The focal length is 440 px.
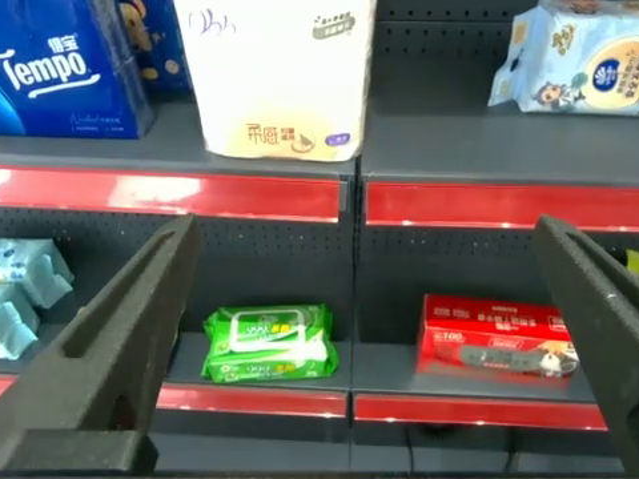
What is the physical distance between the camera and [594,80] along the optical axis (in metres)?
0.45

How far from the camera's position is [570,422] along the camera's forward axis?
2.233 feet

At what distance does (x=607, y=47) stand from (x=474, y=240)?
0.47 metres

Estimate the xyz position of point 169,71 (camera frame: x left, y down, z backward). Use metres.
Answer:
(0.184, -0.207, -0.539)

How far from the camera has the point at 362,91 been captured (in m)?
0.40

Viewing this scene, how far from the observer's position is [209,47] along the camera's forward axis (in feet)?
1.23

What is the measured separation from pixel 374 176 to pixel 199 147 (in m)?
0.19

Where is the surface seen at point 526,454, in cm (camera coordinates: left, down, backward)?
(-48.4, 50.3, -97.3)

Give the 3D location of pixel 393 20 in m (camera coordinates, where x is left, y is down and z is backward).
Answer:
(-0.105, -0.309, -0.607)

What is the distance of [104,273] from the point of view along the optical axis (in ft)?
3.07

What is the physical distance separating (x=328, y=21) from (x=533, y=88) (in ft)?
0.88

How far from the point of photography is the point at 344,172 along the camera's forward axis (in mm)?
419

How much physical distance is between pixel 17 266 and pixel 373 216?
733 millimetres

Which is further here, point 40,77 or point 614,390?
point 40,77

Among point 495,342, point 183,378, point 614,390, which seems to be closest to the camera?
point 614,390

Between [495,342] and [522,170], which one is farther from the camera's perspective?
[495,342]

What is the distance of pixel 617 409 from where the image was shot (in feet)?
0.28

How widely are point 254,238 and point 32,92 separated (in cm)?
46.0

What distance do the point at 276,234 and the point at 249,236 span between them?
52mm

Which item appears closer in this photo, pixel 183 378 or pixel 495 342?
pixel 495 342

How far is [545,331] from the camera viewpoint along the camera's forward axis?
24.42 inches

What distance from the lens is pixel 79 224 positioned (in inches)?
33.95

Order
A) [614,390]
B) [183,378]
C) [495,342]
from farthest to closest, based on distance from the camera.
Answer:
[183,378] → [495,342] → [614,390]
